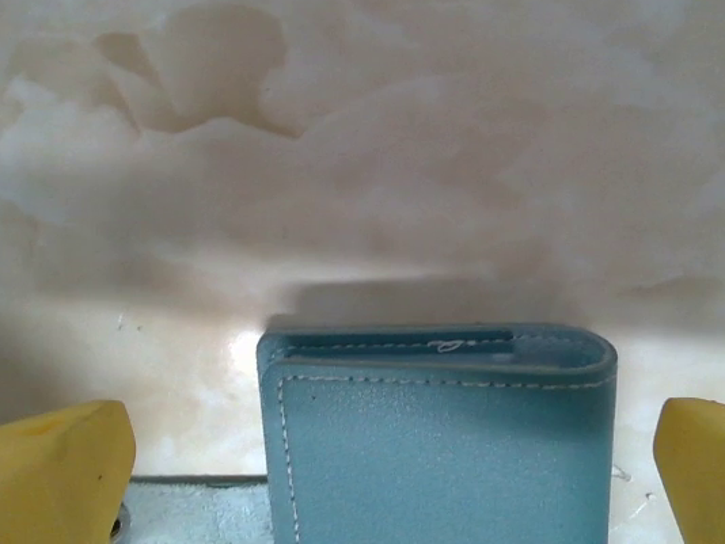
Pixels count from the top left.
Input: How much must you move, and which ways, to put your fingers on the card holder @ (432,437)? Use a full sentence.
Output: In gripper coordinates, the offset from the fingertips to the card holder @ (432,437) is 0.7 cm to the right, 1.0 cm down and 0.7 cm forward.
